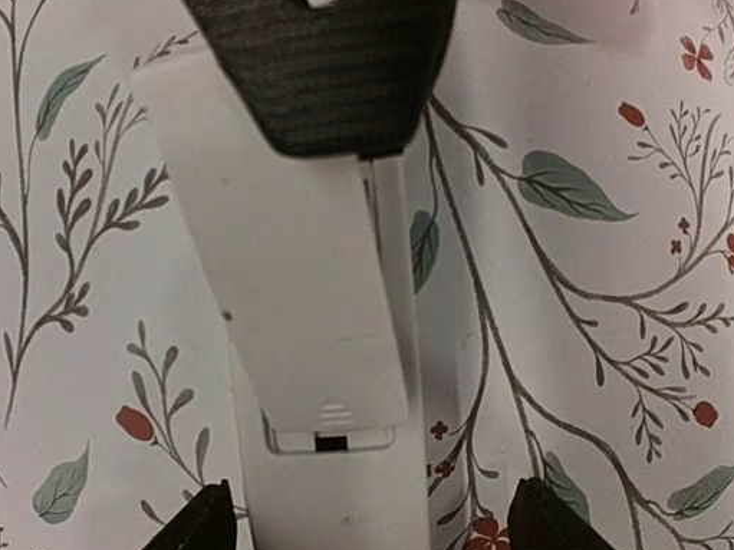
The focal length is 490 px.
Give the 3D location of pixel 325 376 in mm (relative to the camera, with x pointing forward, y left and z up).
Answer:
(71, 6, -15)

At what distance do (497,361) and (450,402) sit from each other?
0.047 feet

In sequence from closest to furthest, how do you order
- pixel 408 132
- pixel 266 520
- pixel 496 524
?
pixel 408 132 < pixel 266 520 < pixel 496 524

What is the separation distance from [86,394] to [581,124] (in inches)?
5.57

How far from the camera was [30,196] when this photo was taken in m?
0.11

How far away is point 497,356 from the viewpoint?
10.8 centimetres

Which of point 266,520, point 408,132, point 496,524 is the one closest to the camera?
point 408,132

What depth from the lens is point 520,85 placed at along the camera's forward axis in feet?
0.37

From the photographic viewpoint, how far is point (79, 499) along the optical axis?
0.11 m

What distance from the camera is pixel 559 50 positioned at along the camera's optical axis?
0.11 m

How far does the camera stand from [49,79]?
0.366 feet

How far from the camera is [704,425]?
0.352 feet

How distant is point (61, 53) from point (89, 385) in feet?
0.30

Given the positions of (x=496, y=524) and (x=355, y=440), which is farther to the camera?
(x=496, y=524)

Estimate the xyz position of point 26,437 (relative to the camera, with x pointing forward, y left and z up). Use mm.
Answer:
(106, 92, -45)

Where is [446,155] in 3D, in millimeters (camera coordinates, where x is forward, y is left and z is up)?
(111, -18, 28)

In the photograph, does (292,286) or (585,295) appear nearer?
(292,286)

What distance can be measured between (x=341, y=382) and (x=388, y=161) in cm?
4.1

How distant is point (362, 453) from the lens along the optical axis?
3.39 inches

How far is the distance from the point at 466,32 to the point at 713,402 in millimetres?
119

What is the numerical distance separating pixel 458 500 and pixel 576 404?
36 millimetres

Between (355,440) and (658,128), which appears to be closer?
(355,440)

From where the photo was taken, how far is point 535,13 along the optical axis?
0.371 ft
